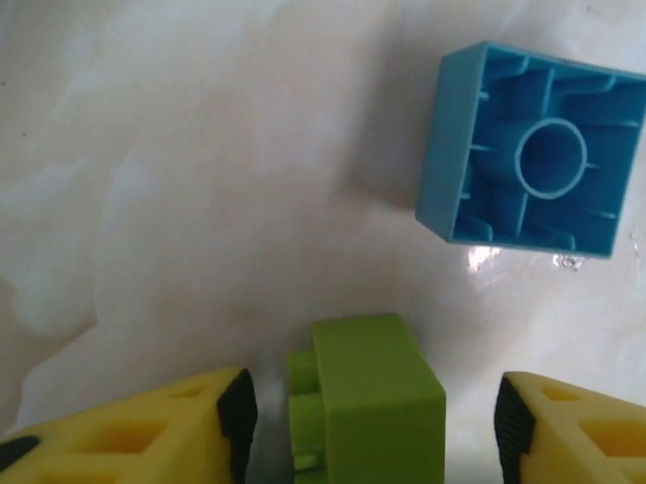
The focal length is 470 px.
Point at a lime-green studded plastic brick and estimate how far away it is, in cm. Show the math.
Pixel: (368, 389)
Endpoints: (289, 408), (445, 408)
Size in pixels = 445 - 289 = 156 px
Actual size ≈ 2.6 cm
Distance from the camera = focal length · actual size / size in pixels = 470 · 2.6 / 156 = 7.8 cm
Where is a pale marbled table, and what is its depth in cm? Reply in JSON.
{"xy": [179, 172], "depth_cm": 8.8}
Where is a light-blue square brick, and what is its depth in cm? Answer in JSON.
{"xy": [538, 153], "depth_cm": 8.7}
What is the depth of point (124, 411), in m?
0.072
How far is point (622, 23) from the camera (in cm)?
9.8
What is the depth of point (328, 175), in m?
0.093
